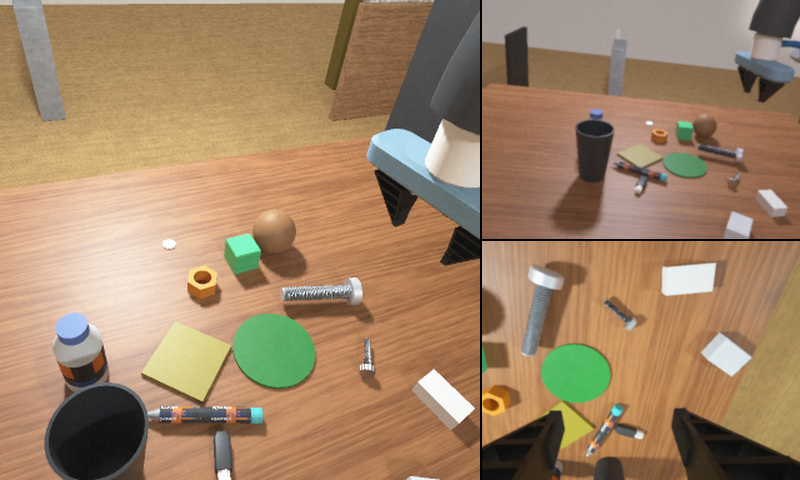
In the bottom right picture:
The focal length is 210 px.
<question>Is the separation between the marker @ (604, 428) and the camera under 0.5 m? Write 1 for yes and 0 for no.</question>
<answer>1</answer>
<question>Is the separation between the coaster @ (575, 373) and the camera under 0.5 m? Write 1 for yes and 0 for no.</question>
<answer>1</answer>
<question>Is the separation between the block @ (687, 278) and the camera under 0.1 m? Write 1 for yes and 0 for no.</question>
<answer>0</answer>
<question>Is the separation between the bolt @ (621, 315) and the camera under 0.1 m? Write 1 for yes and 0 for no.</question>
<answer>0</answer>
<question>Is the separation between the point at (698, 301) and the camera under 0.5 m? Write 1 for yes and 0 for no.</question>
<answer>1</answer>
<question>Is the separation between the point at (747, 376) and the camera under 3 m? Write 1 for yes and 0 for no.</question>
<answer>1</answer>
